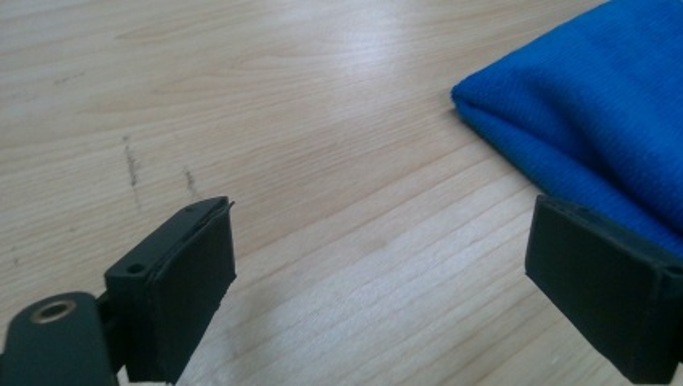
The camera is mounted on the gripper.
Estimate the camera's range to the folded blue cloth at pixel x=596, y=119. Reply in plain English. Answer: 13.4 cm.
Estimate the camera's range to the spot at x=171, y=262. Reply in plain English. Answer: 6.6 cm.
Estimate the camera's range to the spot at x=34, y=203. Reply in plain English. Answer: 13.6 cm.
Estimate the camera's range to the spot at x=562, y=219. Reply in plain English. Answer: 8.1 cm.
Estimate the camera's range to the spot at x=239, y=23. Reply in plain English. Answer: 20.8 cm.
